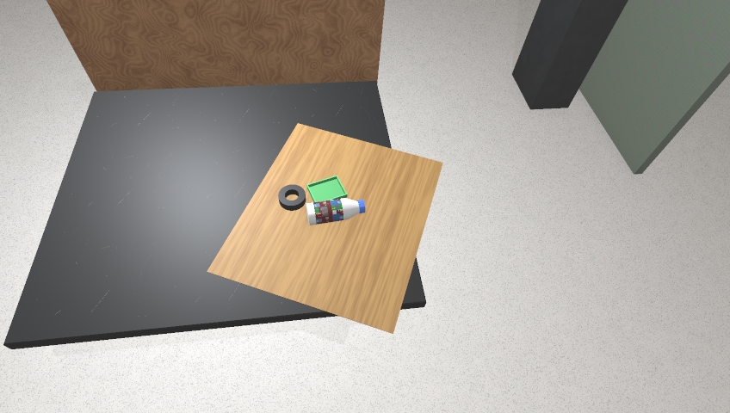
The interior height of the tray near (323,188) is 10 mm.
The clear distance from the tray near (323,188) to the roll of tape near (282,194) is 12 mm.
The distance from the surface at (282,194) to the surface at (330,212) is 131 mm.
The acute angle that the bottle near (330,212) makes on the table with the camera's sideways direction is 13°.
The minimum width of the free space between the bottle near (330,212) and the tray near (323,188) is 11 mm.
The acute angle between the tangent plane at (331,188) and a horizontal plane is 0°.
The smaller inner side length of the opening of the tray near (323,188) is 57 mm.
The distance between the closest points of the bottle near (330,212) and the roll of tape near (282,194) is 18 mm.
